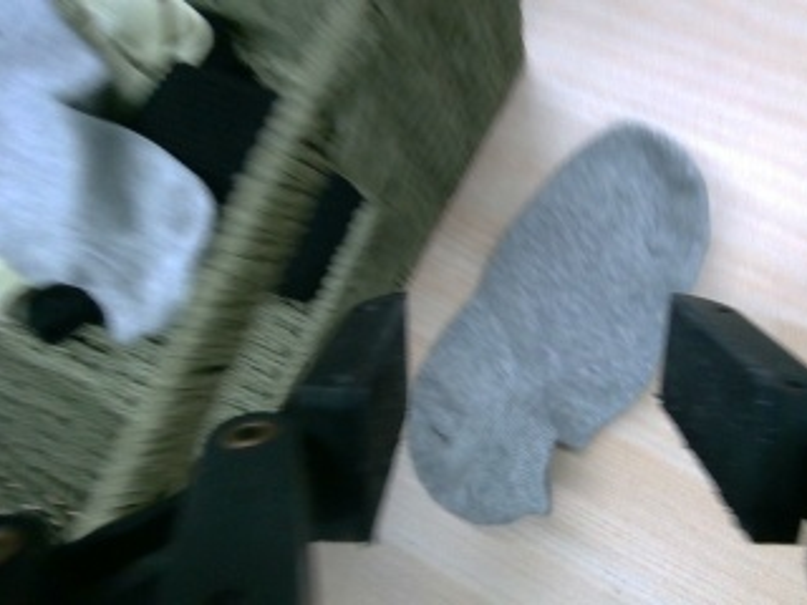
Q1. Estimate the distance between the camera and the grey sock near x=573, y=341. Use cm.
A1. 20.1 centimeters.

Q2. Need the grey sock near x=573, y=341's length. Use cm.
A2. 15.8 centimeters.

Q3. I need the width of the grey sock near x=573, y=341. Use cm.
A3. 7.3 centimeters.

